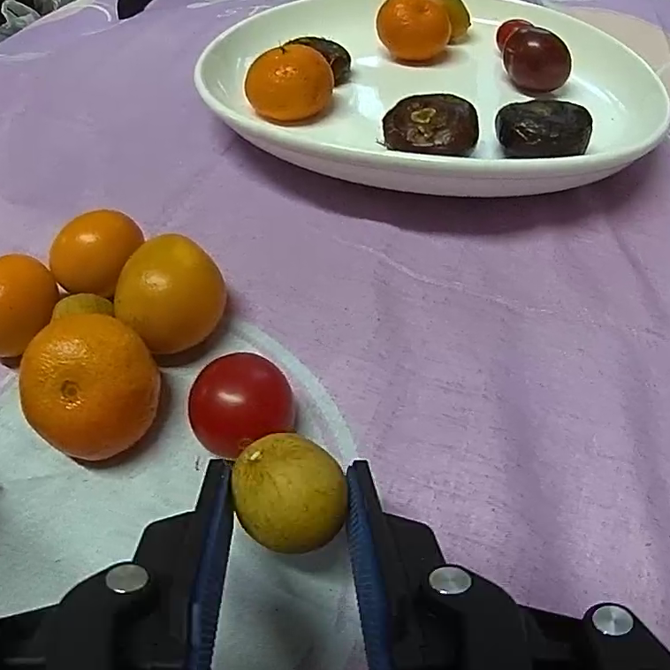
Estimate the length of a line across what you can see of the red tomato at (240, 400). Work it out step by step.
Actual size: about 2.9 cm
Edge pixels: (190, 425), (286, 378)
Apparent size = sqrt((286 - 190)^2 + (425 - 378)^2) = 107 px
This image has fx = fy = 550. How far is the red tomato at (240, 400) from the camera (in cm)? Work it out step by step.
Depth = focal length * actual size / apparent size = 550 * 2.9 / 107 = 14.9 cm
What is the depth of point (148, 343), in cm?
16.7
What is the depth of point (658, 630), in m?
0.103
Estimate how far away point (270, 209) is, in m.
0.225
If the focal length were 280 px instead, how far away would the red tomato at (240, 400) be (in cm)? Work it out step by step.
Depth = focal length * actual size / apparent size = 280 * 2.9 / 107 = 7.6 cm
